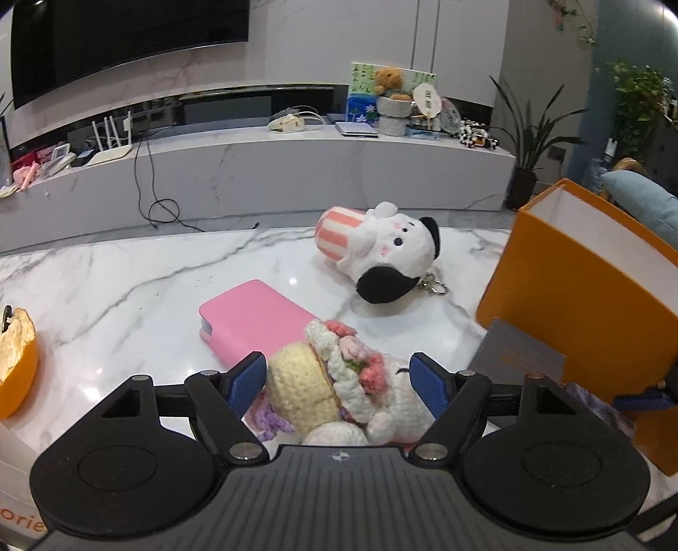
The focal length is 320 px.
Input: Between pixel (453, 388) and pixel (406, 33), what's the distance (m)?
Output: About 1.479 meters.
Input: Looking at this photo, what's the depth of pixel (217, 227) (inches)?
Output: About 44.8 inches.
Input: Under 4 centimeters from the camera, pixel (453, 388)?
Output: No.
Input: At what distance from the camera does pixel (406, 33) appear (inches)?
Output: About 40.6 inches.
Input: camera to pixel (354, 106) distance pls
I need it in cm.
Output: About 122.4 centimeters.
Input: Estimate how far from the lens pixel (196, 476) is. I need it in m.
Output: About 0.049 meters.
